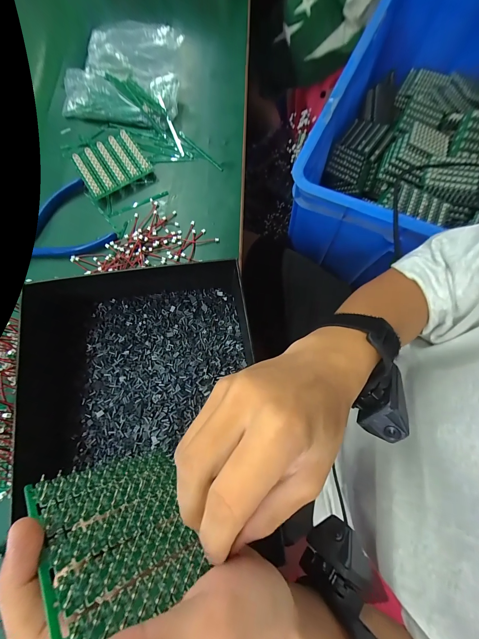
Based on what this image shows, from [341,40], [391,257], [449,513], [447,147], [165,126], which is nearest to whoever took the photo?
[449,513]

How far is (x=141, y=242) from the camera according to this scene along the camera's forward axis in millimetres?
327

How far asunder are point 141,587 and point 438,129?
881 mm

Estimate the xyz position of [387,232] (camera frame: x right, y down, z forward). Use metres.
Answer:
(0.229, -0.133, 0.406)

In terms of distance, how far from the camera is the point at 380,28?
1.689 feet

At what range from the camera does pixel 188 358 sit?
25.3cm

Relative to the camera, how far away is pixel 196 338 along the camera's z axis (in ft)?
0.865

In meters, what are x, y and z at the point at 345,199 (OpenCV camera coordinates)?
(0.156, -0.175, 0.385)

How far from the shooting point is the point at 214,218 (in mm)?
343

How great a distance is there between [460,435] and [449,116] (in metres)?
0.726

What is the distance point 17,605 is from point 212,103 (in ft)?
1.777

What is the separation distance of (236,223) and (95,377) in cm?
24.0

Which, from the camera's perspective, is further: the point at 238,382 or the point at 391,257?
the point at 391,257

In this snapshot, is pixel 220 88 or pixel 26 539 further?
pixel 220 88

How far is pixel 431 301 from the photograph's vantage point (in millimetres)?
245

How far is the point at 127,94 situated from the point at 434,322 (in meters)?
0.487

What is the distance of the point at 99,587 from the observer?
11.0 cm

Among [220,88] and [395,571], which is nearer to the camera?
[395,571]

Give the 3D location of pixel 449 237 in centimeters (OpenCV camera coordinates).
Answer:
(20.1, -7.8, 25.2)

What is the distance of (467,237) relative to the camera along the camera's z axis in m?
0.244

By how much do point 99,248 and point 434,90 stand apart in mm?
815

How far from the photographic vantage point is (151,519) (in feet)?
0.480

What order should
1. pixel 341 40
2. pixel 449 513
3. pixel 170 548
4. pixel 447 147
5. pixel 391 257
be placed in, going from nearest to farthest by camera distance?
pixel 170 548 < pixel 449 513 < pixel 391 257 < pixel 447 147 < pixel 341 40
